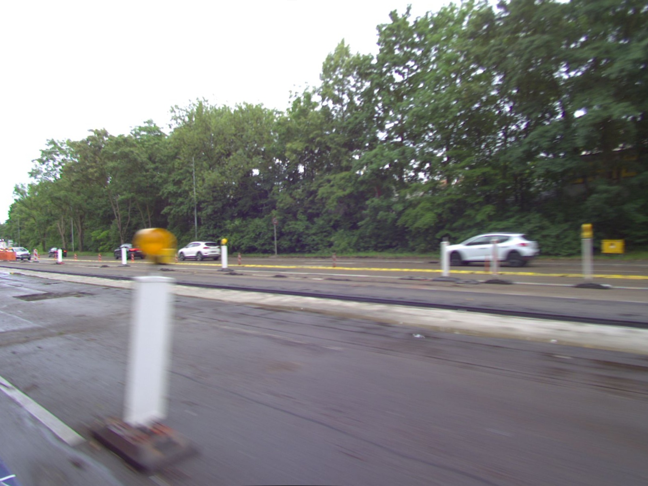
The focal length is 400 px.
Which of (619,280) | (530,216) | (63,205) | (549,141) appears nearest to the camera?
(619,280)

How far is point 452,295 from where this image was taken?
9.78m

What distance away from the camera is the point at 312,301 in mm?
10113

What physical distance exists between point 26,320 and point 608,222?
24.9 metres

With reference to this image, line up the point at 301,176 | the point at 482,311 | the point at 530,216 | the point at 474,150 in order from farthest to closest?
the point at 301,176
the point at 474,150
the point at 530,216
the point at 482,311

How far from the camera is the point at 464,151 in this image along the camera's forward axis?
949 inches

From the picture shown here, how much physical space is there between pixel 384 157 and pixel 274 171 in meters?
15.8

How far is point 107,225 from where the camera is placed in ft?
192

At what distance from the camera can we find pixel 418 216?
26.0 metres

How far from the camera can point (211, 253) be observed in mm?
32257

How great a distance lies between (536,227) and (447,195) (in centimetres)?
489

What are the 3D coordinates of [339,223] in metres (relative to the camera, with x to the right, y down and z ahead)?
(1.22, -1.46, 31.82)

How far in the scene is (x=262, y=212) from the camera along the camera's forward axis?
3741 cm

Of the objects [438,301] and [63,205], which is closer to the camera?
[438,301]

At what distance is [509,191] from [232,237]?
73.4 feet

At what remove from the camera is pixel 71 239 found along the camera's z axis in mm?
68093

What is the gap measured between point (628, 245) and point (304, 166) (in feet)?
88.3

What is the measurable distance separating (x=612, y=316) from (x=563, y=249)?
15641 millimetres

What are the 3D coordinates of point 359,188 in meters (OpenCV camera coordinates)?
(2.57, -3.98, 30.40)

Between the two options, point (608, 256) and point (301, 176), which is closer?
point (608, 256)

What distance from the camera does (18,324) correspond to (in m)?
7.54

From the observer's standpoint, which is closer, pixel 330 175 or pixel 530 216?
pixel 530 216

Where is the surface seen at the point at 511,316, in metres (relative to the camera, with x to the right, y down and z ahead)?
(3.43, 1.31, 7.71)
